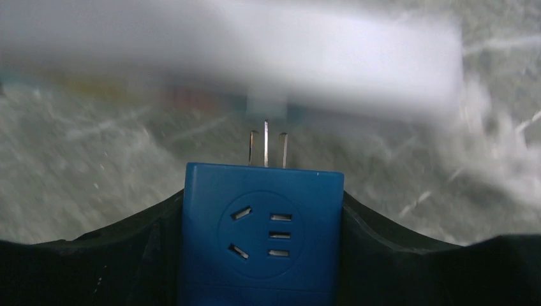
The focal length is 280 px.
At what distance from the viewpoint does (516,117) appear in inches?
7.19

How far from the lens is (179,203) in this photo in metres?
0.107

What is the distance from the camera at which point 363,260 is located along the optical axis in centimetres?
8.3

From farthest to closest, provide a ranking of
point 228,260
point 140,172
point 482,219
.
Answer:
point 140,172 → point 482,219 → point 228,260

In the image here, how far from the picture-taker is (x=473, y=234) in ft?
0.598

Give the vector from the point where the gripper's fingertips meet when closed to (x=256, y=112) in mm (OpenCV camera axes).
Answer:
(-9, -48, 55)

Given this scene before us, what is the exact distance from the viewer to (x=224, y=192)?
4.03 inches

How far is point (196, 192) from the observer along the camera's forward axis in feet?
0.340

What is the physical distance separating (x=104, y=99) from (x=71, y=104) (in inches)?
1.17

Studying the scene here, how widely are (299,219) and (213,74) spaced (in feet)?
0.484

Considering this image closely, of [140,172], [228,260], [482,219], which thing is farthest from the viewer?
[140,172]

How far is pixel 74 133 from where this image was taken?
22.1 cm

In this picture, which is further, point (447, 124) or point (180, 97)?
point (180, 97)

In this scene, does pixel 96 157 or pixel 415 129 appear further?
pixel 96 157

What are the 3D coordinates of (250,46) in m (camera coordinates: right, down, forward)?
(-0.019, -0.079, 0.207)

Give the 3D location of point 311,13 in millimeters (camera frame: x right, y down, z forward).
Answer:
(26, -102, 202)

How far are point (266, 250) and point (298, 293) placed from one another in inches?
0.78

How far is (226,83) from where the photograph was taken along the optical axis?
0.681 feet

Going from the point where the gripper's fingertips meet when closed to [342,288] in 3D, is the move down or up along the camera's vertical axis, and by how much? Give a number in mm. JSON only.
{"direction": "down", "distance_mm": 34}

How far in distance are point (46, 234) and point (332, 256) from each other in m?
0.237

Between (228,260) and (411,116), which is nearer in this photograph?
(228,260)

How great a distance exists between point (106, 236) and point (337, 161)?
0.152 m

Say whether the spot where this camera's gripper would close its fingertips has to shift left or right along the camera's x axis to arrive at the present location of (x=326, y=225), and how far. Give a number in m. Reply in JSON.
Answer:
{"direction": "right", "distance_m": 0.024}

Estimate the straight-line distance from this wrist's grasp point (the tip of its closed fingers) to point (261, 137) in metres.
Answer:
0.062

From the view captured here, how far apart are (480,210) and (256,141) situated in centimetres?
15.8

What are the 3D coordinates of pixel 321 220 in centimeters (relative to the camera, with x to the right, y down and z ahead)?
(1.7, 2.5, 10.2)

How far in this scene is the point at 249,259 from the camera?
0.100 metres
